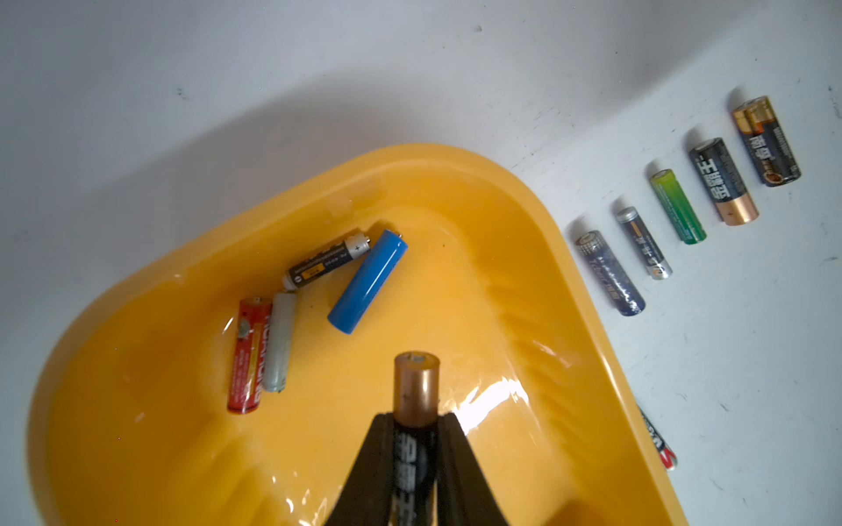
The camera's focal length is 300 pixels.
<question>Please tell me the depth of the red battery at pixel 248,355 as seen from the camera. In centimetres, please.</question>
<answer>around 13.2 cm</answer>
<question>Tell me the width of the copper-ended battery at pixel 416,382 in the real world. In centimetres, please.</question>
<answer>around 1.3 cm</answer>
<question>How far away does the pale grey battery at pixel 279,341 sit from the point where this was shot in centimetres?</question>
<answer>around 13.7 cm</answer>
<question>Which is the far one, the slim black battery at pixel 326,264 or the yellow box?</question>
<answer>the slim black battery</answer>
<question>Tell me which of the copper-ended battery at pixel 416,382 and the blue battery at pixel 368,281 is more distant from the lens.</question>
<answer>the blue battery</answer>
